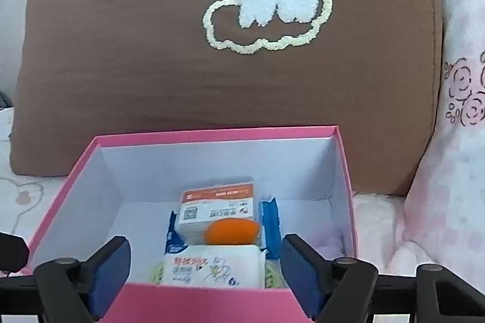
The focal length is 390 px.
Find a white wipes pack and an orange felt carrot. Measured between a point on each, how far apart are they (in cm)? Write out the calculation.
White wipes pack: at (208, 266), depth ≈ 29.7 cm
Orange felt carrot: at (232, 232), depth ≈ 35.9 cm
Gap across the image ≈ 2.7 cm
Depth gap = 35.9 - 29.7 = 6.2 cm
Straight-line distance = √(gap across the image² + depth gap²) = √(2.7² + 6.2²) = 6.8 cm
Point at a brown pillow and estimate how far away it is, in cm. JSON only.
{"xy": [224, 45], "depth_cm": 41.9}
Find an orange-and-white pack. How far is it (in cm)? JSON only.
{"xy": [217, 208], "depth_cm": 39.9}
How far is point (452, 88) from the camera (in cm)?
33.8
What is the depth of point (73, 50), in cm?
50.8
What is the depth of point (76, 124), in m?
0.521
